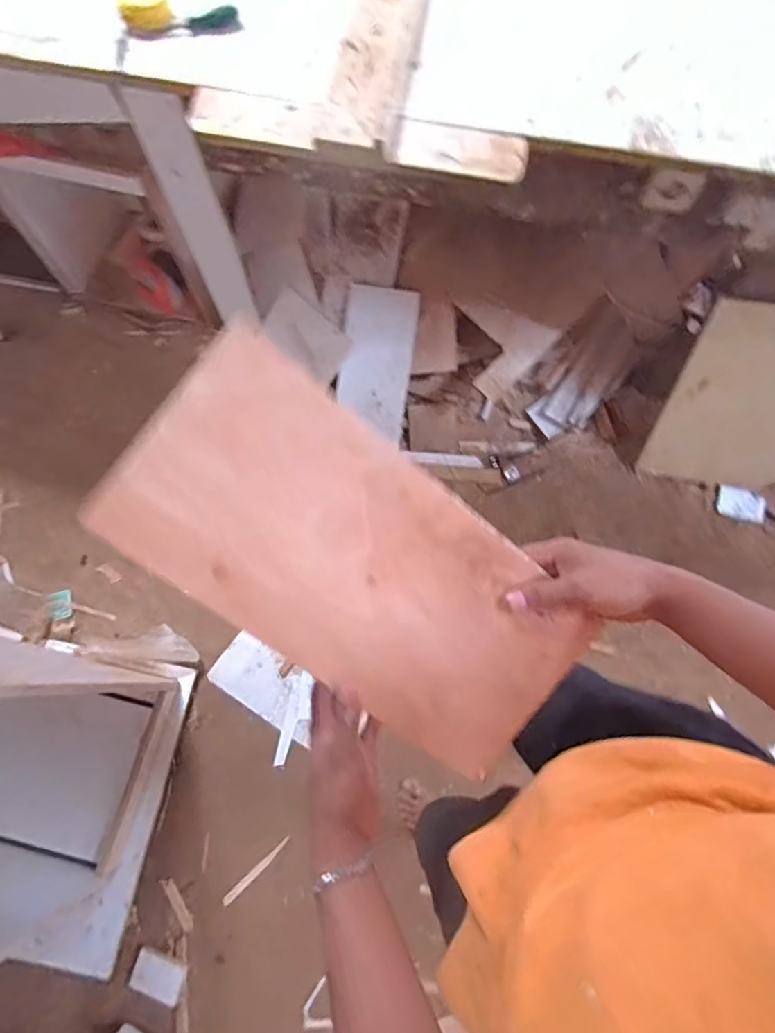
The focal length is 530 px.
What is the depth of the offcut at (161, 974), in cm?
115.4
